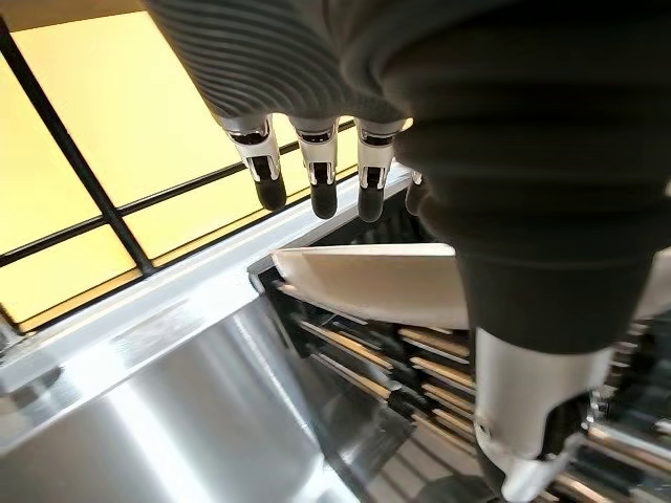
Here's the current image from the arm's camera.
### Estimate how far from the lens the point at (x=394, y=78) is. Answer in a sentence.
The depth is 2.1 in.

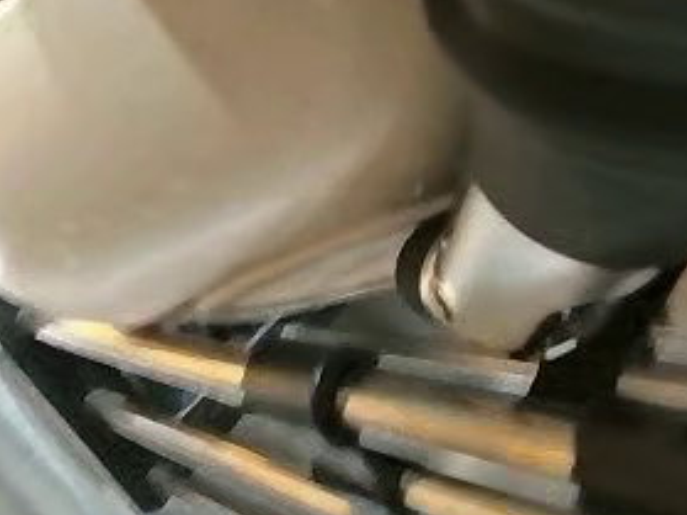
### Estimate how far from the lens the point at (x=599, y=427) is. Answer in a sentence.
The depth is 4.0 in.

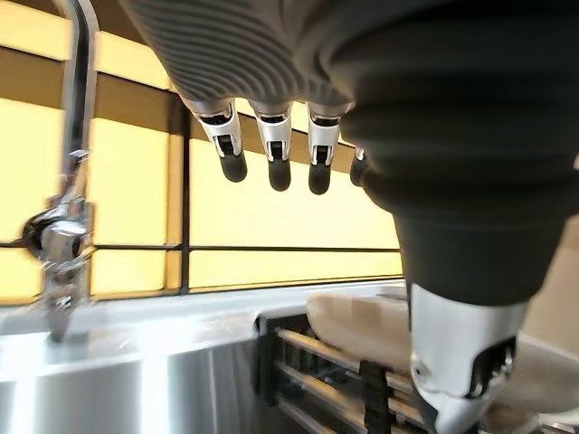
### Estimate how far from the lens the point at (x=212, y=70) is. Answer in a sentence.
The depth is 3.0 in.

